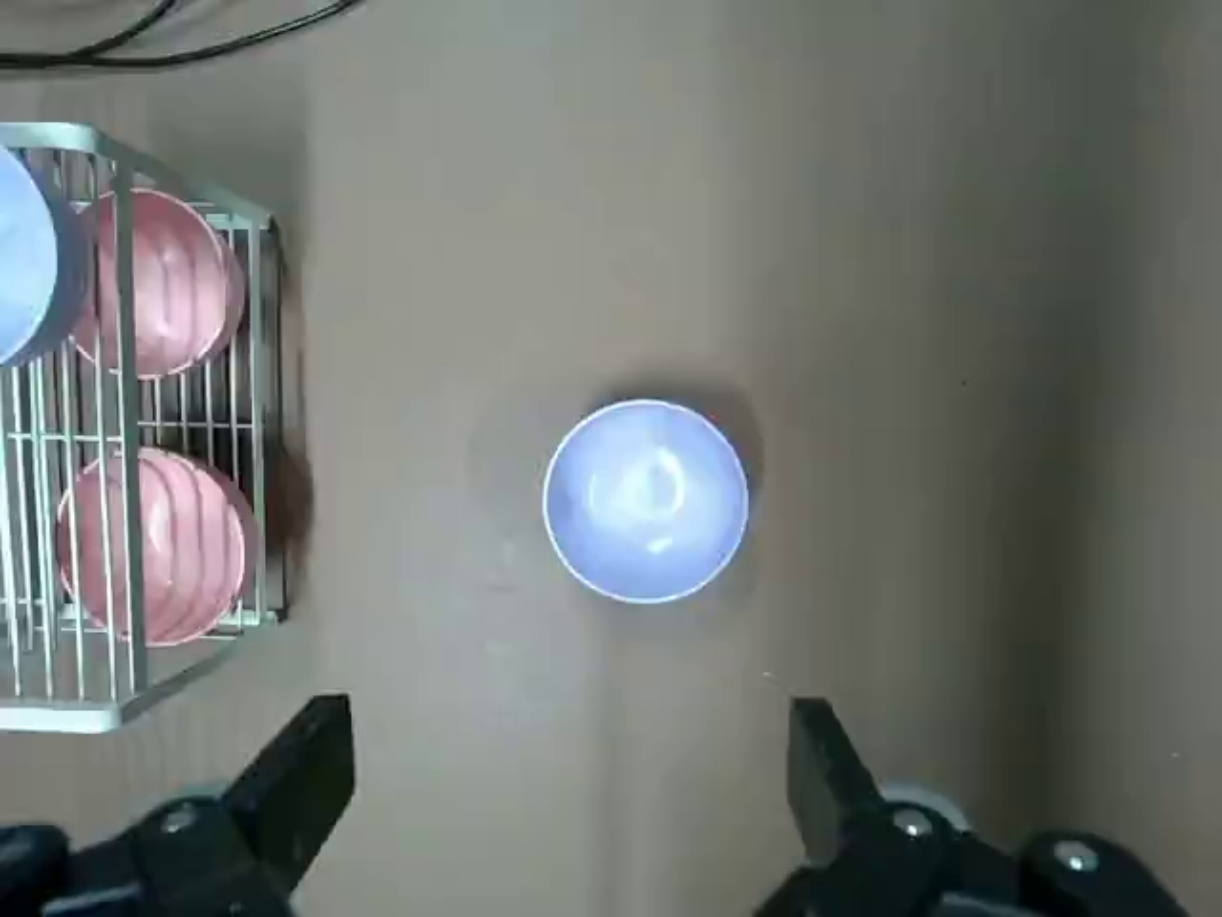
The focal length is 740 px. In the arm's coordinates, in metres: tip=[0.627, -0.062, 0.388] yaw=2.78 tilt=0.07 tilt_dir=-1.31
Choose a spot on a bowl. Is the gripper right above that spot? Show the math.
Bowl: at (642, 482)
Going straight down, the gripper lands at: (633, 502)
Error right in the image ≈ 0.006 m
Error up in the image ≈ 0.014 m
Image right, in the arm's axes = (cos(yaw), sin(yaw)) = (cos(2.78), sin(2.78)) = (-0.935, 0.354)
Image up, in the arm's axes = (-sin(yaw), cos(yaw)) = (-0.354, -0.935)
Move = error right × image right + error up × image up = 0.006 × (-0.935, 0.354) + 0.014 × (-0.354, -0.935) = (-0.011, -0.011) m
Target = tip + move = (0.627, -0.062) + (-0.011, -0.011) = (0.616, -0.073) m
Length of the move = √((-0.011)² + (-0.011)²) = 0.016 m
Lined up (within 0.02 m)? 0.016 < 0.02, so yes
